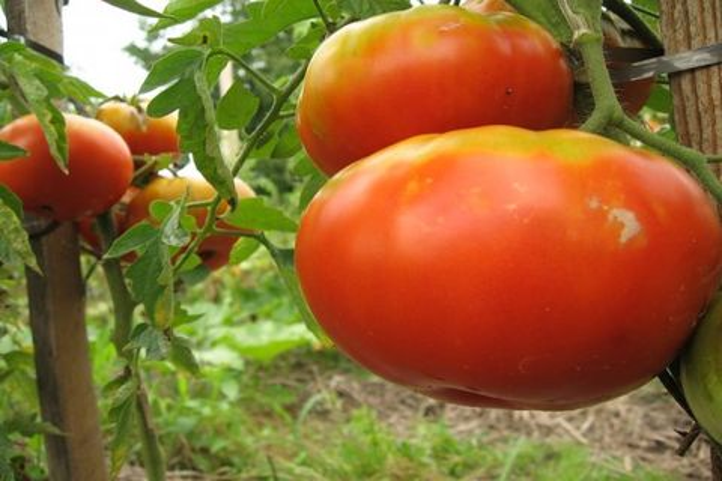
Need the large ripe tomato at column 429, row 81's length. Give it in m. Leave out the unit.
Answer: 0.097
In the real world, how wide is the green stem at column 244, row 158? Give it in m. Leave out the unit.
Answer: 0.004
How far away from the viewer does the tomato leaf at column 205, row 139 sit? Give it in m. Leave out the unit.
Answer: 0.485
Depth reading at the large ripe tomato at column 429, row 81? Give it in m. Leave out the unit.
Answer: 0.444
